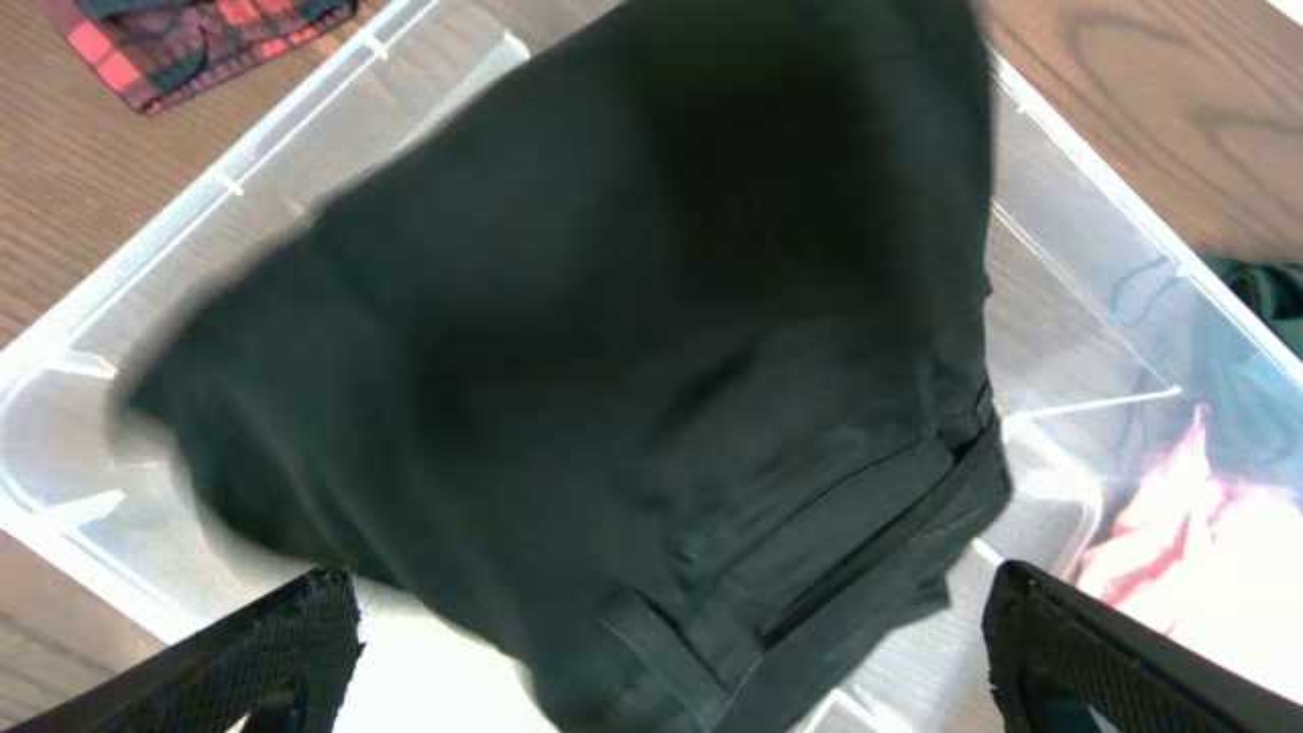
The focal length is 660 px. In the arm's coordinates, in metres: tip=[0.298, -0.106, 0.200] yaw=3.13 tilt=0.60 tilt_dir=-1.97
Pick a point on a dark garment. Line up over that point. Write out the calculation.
Dark garment: at (591, 379)
Spot straight below the gripper: (559, 508)
Error right in the picture ≈ 0.010 m
Error up in the picture ≈ 0.041 m
Picture right, in the arm's axes = (cos(yaw), sin(yaw)) = (cos(3.13), sin(3.13)) = (-1.000, 0.012)
Picture up, in the arm's axes = (-sin(yaw), cos(yaw)) = (-0.012, -1.000)
Move = error right × picture right + error up × picture up = 0.010 × (-1.000, 0.012) + 0.041 × (-0.012, -1.000) = (-0.010, -0.041) m
Target = tip + move = (0.298, -0.106) + (-0.010, -0.041) = (0.288, -0.147) m
Length of the move = √((-0.010)² + (-0.041)²) = 0.042 m
Lined up to begin with (within 0.02 m)? 0.042 ≥ 0.02, so no
